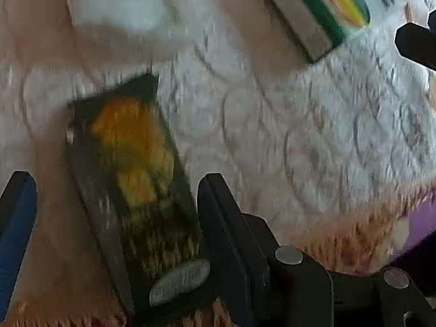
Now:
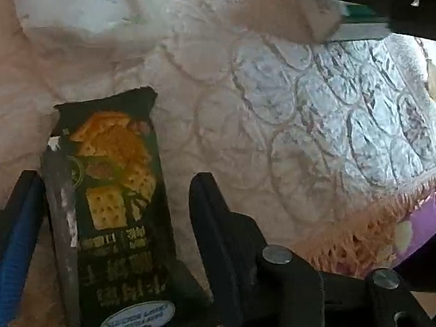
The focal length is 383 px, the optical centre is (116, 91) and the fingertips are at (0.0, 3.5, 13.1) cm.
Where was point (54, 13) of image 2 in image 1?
[103, 10]
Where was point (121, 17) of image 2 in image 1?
[161, 16]
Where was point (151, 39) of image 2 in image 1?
[186, 38]
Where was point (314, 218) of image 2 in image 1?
[322, 209]
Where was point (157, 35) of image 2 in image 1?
[192, 35]
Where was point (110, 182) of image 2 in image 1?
[136, 164]
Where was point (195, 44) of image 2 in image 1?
[222, 45]
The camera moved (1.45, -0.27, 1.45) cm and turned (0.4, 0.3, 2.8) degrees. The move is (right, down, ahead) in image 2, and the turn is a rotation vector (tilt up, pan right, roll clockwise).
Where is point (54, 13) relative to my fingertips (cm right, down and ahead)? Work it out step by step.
Match in image 1: (103, 10)
Lens distortion: small
Corrected for the turn = (103, 10) rotated by (-0.4, -0.3, -2.8) degrees = (97, 14)
Shift in x = 97 − 54 = 43 px
Pixels from centre = 97 − 116 = -19 px
Depth = (focal length × move right − pixels from centre × move ahead) ÷ shift = (383 × 1.45 − (-19) × 1.45) ÷ 43 = (555.35 − (-27.55)) ÷ 43 = 582.9 ÷ 43 = 13.6 cm
Right of the camera = (x − centre x) × depth ÷ focal length = (54 − 116) × 13.6 ÷ 383 = -2.2 cm
Down from the camera = (y − centre y) × depth ÷ focal length = (13 − 91) × 13.6 ÷ 383 = -2.8 cm
From the fingertips = (right, down, depth) − fingertips = (-2.2, -2.8, 13.6) − (0.0, 3.5, 13.1) = (-2.2, -6.3, 0.5) cm
Would the fingertips close on that exact spot? no
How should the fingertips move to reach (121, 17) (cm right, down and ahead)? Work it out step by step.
Match in image 1: (161, 16)
Lens distortion: small
Corrected for the turn = (161, 16) rotated by (-0.4, -0.3, -2.8) degrees = (155, 17)
Shift in x = 155 − 121 = 34 px
Pixels from centre = 155 − 116 = 39 px
Depth = (focal length × move right − pixels from centre × move ahead) ÷ shift = (383 × 1.45 − 39 × 1.45) ÷ 34 = (555.35 − 56.55) ÷ 34 = 498.8 ÷ 34 = 14.7 cm
Right of the camera = (x − centre x) × depth ÷ focal length = (121 − 116) × 14.7 ÷ 383 = 0.2 cm
Down from the camera = (y − centre y) × depth ÷ focal length = (17 − 91) × 14.7 ÷ 383 = -2.8 cm
From the fingertips = (right, down, depth) − fingertips = (0.2, -2.8, 14.7) − (0.0, 3.5, 13.1) = (0.2, -6.3, 1.6) cm
Would the fingertips close on that exact spot? no
